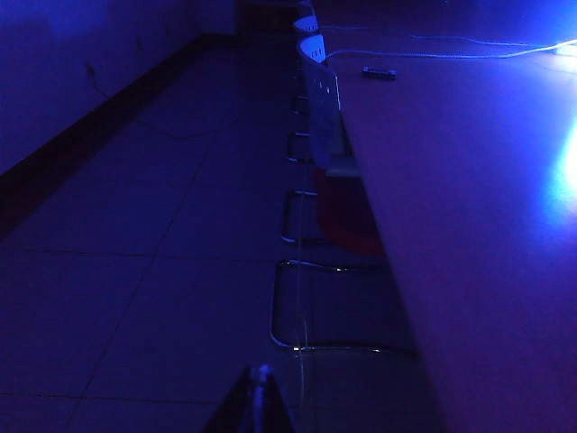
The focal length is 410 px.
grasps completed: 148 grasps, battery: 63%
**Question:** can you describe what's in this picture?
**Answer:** it's a dim, blue-lit room with a long table on the right, a row of metal-legged chairs tucked along it, and a tiled floor running beside a wall on the left.

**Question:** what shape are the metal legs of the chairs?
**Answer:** they're bent tubes that form a rounded, u-like loop near the floor.

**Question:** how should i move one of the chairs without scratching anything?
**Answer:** lift it slightly by the backrest and pull it straight back from the table instead of dragging it.

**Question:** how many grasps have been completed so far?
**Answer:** 148 grasps

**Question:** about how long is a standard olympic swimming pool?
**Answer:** an olympic pool is 50 metres long.

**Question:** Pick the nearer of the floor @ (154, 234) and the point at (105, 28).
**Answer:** the floor @ (154, 234)

